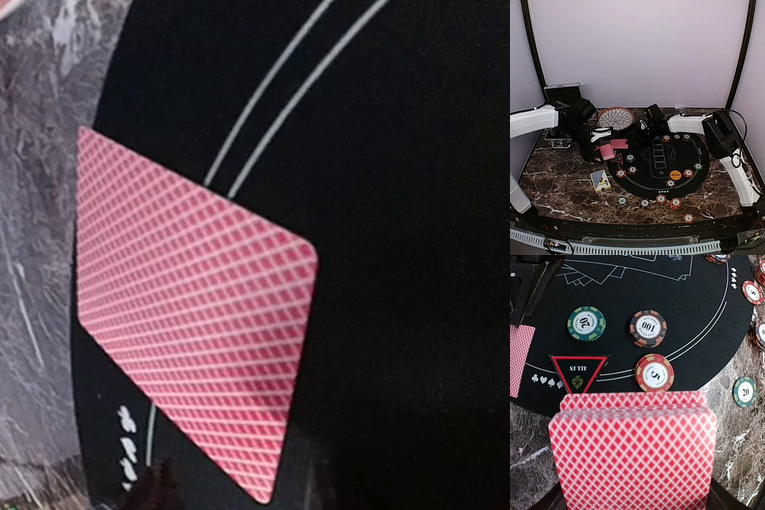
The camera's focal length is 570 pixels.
How much distance lies between the single card at (196, 309) and the spot at (506, 275), point to point? (in m) Tell me briefly. Answer: About 0.07 m, straight-line.
How much distance lies between the spot at (242, 40) and the spot at (84, 509), point to point? (in m) Tell me briefly. Answer: About 0.22 m, straight-line.
How much distance lies between the spot at (441, 136) and the spot at (128, 30), point to point? (in m) Tell me briefly. Answer: About 0.08 m, straight-line.
Looking at this photo, what's the depth of the single card at (196, 309)? (in m) Tell me briefly. Answer: 0.12 m, roughly.
Which is farther from the spot the photo was taken from, the spot at (128, 30) or the spot at (441, 136)? Tell me briefly. Answer: the spot at (128, 30)
